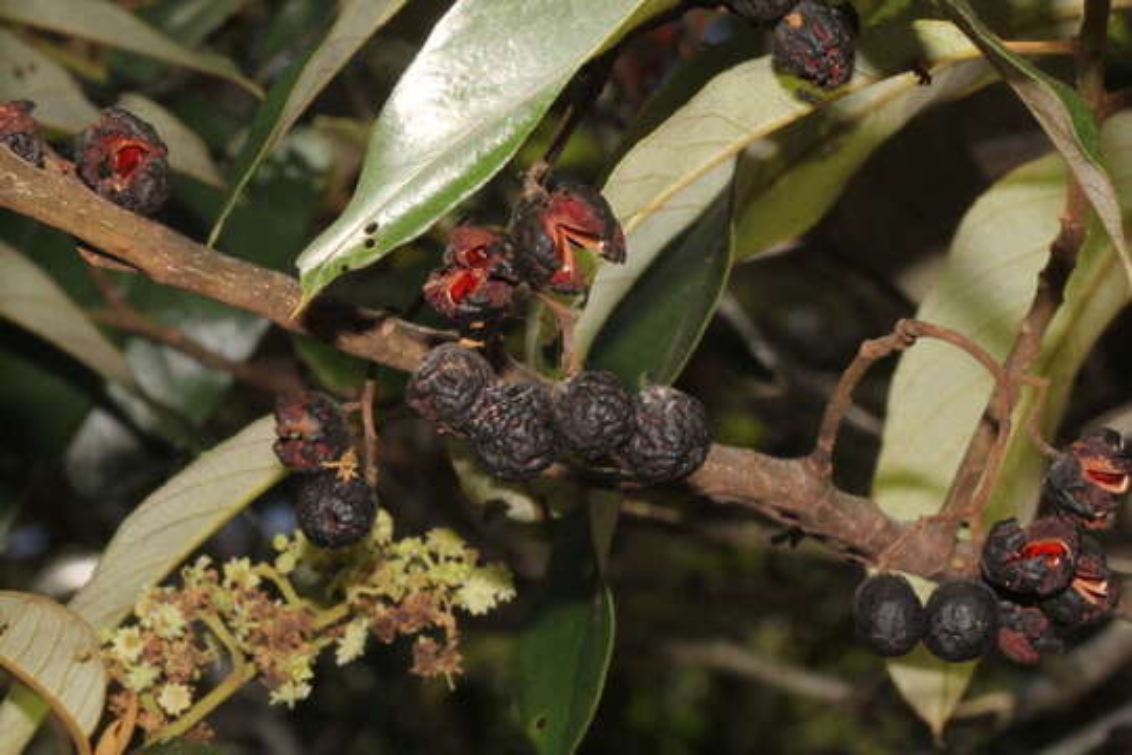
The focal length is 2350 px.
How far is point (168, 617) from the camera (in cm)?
31.7
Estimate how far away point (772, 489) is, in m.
0.309
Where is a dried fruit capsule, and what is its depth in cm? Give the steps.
Location: (562, 235)
Opposite edges: (516, 267), (608, 204)
Size in the image = √((608 - 516)² + (267 - 204)²) = 112 px
Real size ≈ 1.3 cm
Depth = focal length × real size / size in the image = 2350 × 1.3 / 112 = 27.3 cm
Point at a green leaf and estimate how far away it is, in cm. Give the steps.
Location: (753, 135)
Opposite edges: (577, 328), (938, 22)
Size in the image = √((938 - 577)² + (328 - 22)²) = 473 px
Real size ≈ 6.3 cm
Depth = focal length × real size / size in the image = 2350 × 6.3 / 473 = 31.3 cm
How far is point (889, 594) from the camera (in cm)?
31.8
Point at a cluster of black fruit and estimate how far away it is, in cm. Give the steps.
Location: (560, 418)
Opposite edges: (407, 393), (709, 445)
Size in the image = √((709 - 407)² + (445 - 393)²) = 306 px
Real size ≈ 3.7 cm
Depth = focal length × real size / size in the image = 2350 × 3.7 / 306 = 28.4 cm
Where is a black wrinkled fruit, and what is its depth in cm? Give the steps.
Location: (124, 162)
Opposite edges: (95, 124), (160, 206)
Size in the image = √((160 - 95)² + (206 - 124)²) = 105 px
Real size ≈ 1.3 cm
Depth = focal length × real size / size in the image = 2350 × 1.3 / 105 = 29.1 cm
